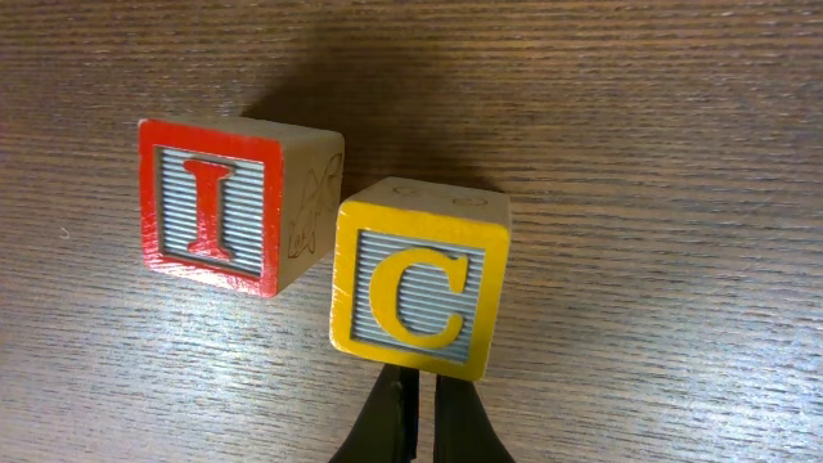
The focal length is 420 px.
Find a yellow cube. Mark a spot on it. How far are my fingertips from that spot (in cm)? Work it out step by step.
Where the fingertips would meet: pixel (408, 379), depth ≈ 9.5 cm
Yellow cube: pixel (421, 251), depth ≈ 7.3 cm
Ahead = object depth - fingertip depth = 7.3 - 9.5 = -2.2 cm
Right of the fingertips ≈ 0.2 cm
Down from the fingertips ≈ -3.0 cm
Straight-line distance = sqrt(ahead^2 + right^2 + down^2) = sqrt((-2.2)^2 + 0.2^2 + (-3.0)^2) = 3.7 cm
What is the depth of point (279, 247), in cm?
7.7
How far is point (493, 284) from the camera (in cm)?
7.2
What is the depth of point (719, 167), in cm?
8.5
